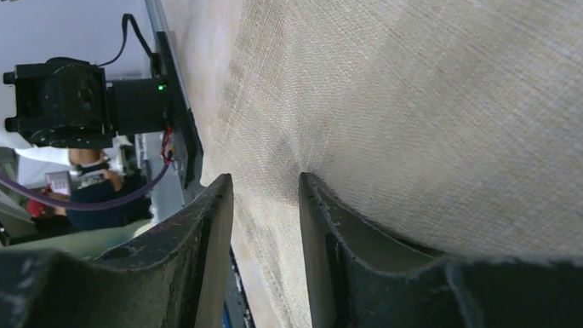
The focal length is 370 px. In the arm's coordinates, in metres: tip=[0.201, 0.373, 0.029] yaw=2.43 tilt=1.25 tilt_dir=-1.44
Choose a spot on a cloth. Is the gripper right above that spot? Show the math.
Cloth: pixel (433, 67)
Spot straight below the gripper: (306, 175)
Gap right in the picture: about 0.065 m
Gap up in the picture: about 0.046 m
Picture right, in the arm's axes = (cos(yaw), sin(yaw)) = (cos(2.43), sin(2.43)) = (-0.757, 0.653)
Picture up, in the arm's axes = (-sin(yaw), cos(yaw)) = (-0.653, -0.757)
Move = gap right * picture right + gap up * picture up = 0.065 * (-0.757, 0.653) + 0.046 * (-0.653, -0.757) = (-0.079, 0.008) m
Target = tip + move = (0.201, 0.373) + (-0.079, 0.008) = (0.122, 0.381) m
Distance to move = sqrt((-0.079)^2 + 0.008^2) = 0.079 m
Lined up (within 0.02 m)? 0.079 >= 0.02, so no
